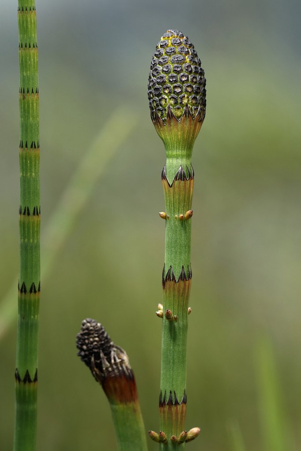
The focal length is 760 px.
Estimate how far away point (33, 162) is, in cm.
15.8
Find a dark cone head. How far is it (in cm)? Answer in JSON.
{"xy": [176, 78], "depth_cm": 14.3}
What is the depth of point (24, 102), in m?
0.157
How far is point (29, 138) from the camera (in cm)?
15.7
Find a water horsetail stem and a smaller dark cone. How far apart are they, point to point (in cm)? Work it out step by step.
Water horsetail stem: pixel (176, 181), depth ≈ 14.5 cm
Smaller dark cone: pixel (100, 352), depth ≈ 15.8 cm
Offset across the image ≈ 3.8 cm
Depth offset = 15.8 - 14.5 = 1.3 cm
Distance = sqrt(offset across the image^2 + depth offset^2) = sqrt(3.8^2 + 1.3^2) = 4.0 cm
